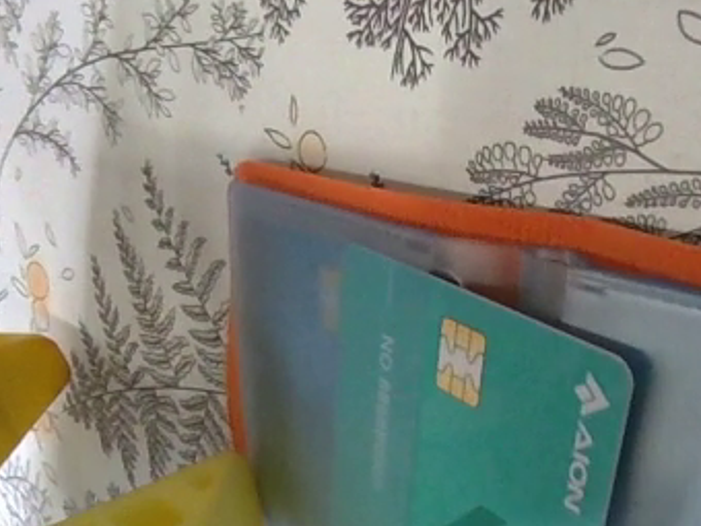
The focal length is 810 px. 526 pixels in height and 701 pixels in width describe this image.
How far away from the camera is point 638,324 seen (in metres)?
0.10

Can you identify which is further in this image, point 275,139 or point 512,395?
point 275,139

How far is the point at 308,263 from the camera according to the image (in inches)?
5.67

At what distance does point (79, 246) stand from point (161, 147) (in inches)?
1.95

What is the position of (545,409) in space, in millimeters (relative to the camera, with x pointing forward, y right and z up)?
(108, 27, -20)

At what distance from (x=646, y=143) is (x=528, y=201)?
0.02 meters

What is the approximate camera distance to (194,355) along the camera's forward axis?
0.609ft

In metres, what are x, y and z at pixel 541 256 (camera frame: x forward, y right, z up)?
(0.109, 0.026, 0.001)

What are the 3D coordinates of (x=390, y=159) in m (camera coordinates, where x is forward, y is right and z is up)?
(0.134, 0.007, 0.017)

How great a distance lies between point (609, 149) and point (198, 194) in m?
0.10

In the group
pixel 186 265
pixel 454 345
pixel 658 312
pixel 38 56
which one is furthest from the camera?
pixel 38 56

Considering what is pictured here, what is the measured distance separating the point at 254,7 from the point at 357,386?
0.235 feet

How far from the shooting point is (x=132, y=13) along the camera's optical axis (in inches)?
7.26

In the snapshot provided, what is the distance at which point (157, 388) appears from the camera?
0.20 metres

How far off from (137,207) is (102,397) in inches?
2.30

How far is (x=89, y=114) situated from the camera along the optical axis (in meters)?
0.20

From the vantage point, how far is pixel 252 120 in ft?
0.52

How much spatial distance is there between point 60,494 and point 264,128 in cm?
15.3

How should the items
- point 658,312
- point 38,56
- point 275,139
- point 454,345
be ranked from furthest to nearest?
point 38,56 > point 275,139 > point 454,345 > point 658,312

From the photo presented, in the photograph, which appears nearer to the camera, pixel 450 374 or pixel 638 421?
pixel 638 421

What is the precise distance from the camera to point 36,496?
0.877 ft

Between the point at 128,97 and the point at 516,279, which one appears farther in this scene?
the point at 128,97

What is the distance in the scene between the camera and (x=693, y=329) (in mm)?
93
